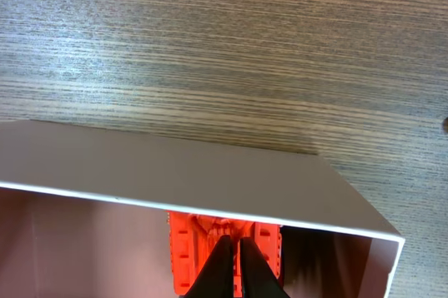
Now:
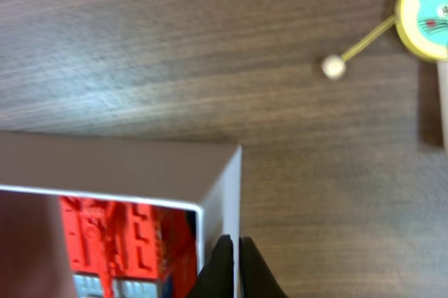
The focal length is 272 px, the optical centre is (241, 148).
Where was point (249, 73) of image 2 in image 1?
[384, 113]
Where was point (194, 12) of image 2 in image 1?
[351, 40]
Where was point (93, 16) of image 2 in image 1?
[240, 11]
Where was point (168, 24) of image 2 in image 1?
[320, 44]
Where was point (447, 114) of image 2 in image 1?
out of view
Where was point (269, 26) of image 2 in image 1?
[418, 74]
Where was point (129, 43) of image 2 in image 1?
[272, 51]
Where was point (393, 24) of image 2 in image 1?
out of view
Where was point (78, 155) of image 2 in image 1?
[236, 171]
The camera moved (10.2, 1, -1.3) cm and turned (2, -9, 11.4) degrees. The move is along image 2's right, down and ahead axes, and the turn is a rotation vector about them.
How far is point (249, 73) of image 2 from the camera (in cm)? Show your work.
Match in image 1: (384, 113)
Lens distortion: small
Corrected for the turn = (384, 113) rotated by (-2, 9, -11.4) degrees = (432, 85)
Shift in x = 432 - 249 = 183 px
Pixels from centre = 432 - 241 = 191 px
Depth = (focal length * move right - pixels from centre * move ahead) / shift = (272 * 10.2 - 191 * (-1.3)) / 183 = (2774.4 - (-248.3)) / 183 = 3022.7 / 183 = 16.5 cm
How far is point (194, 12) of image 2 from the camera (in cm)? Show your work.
Match in image 1: (351, 40)
Lens distortion: small
Corrected for the turn = (351, 40) rotated by (-2, 9, -11.4) degrees = (377, 18)
Shift in x = 377 - 194 = 183 px
Pixels from centre = 377 - 241 = 136 px
Depth = (focal length * move right - pixels from centre * move ahead) / shift = (272 * 10.2 - 136 * (-1.3)) / 183 = (2774.4 - (-176.8)) / 183 = 2951.2 / 183 = 16.1 cm
